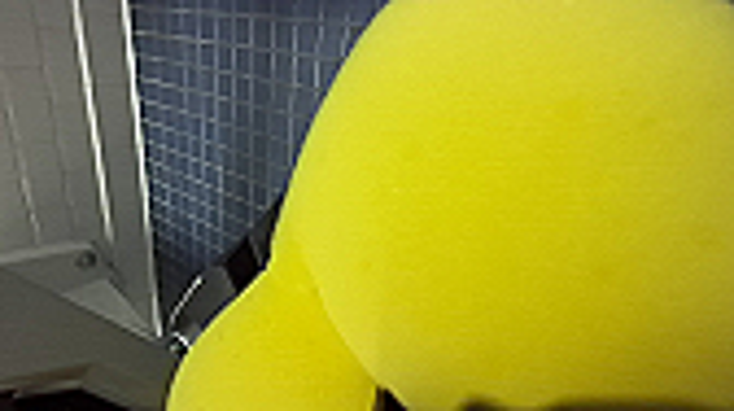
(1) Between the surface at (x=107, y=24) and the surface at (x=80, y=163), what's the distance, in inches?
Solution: approx. 13 inches
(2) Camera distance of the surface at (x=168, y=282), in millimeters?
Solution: approx. 1155 millimeters
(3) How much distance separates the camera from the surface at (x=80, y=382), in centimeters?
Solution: approx. 20 centimeters
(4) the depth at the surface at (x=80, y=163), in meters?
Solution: approx. 0.94 meters
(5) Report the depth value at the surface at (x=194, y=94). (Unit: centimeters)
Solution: approx. 85 centimeters
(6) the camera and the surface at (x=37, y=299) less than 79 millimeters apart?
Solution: nope
